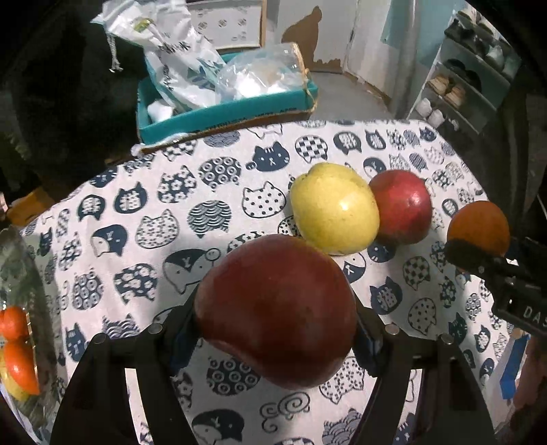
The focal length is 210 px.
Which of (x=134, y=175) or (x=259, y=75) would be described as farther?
(x=259, y=75)

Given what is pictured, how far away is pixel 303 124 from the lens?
231 mm

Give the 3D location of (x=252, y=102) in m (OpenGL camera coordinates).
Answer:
(-0.033, 0.223, -0.315)

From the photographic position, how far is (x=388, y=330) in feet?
0.23

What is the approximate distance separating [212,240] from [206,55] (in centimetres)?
45.1

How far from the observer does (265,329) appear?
66 millimetres

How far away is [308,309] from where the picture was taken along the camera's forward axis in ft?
0.22

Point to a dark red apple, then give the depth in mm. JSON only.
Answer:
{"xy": [277, 308], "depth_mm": 67}

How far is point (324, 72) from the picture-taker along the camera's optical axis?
1.30 meters

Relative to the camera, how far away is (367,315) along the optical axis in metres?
0.08

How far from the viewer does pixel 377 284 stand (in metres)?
0.17

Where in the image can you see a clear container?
[31, 281]

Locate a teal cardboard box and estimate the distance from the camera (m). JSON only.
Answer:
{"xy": [226, 116], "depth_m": 0.317}

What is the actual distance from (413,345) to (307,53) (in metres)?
1.75

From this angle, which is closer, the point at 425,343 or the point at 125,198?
the point at 425,343

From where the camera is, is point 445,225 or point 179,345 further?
point 445,225

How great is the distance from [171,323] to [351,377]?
145mm

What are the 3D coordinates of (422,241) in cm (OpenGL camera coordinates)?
(17.7, -1.3, -20.0)

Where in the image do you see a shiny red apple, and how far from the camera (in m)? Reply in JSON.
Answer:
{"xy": [402, 205], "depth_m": 0.154}

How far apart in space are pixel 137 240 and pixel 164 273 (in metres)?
0.04

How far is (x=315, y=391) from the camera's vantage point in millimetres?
126

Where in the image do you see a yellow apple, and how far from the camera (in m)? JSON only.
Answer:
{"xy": [335, 209], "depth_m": 0.144}
